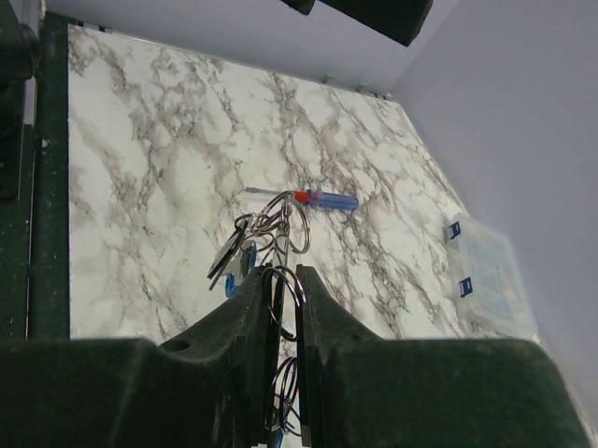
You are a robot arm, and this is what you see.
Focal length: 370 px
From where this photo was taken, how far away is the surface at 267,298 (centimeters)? approx. 11.3 cm
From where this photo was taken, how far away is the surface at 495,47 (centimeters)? approx. 72.3 cm
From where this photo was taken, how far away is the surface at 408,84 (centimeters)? approx. 90.9 cm
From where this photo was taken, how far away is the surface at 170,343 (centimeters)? approx. 7.2 cm
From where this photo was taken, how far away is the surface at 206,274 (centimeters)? approx. 41.8 cm
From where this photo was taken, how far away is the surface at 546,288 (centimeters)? approx. 65.0 cm
